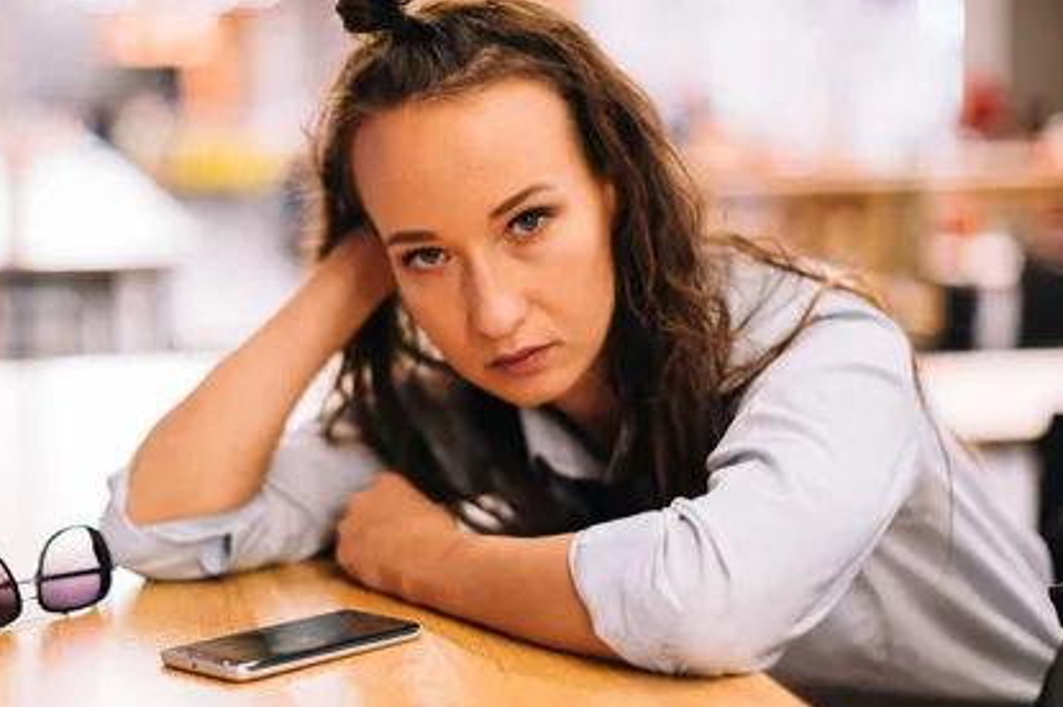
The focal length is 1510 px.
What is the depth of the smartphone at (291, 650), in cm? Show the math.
Opposite edges: (181, 670), (409, 619)
Actual size parallel to the image plane ≈ 18.7 cm
Size in pixels = √((409 − 181)² + (670 − 619)²) = 234 px
Depth = focal length × actual size ÷ size in pixels = 1510 × 18.7 ÷ 234 = 120.7 cm
